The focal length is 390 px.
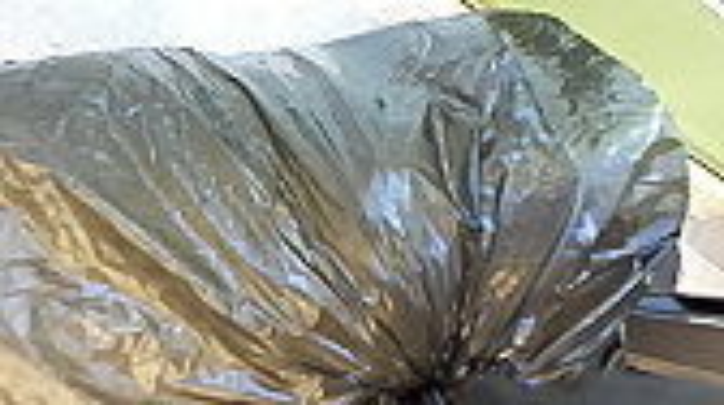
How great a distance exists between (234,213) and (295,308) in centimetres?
3.8

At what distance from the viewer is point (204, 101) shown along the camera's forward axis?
15.1 centimetres

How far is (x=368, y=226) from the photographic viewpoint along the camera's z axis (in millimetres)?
126

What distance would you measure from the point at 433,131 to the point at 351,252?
0.050m

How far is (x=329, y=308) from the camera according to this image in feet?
0.399

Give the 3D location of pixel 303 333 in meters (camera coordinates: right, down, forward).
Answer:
(-0.018, 0.041, 0.121)

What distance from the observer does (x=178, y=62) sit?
160mm

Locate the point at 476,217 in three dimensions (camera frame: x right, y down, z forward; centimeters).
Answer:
(3.7, 0.5, 12.7)

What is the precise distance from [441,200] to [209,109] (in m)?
0.094

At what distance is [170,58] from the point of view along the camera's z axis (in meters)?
0.161

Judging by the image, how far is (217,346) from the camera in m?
0.123

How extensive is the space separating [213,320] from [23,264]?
66mm

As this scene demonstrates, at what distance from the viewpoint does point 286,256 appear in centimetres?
12.6

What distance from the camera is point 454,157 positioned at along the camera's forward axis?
0.131 meters

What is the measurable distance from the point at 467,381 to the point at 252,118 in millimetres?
119

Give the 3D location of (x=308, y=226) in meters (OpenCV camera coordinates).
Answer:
(-0.018, 0.008, 0.128)

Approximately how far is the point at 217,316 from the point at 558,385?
11.6 cm

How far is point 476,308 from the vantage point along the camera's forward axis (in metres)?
0.124
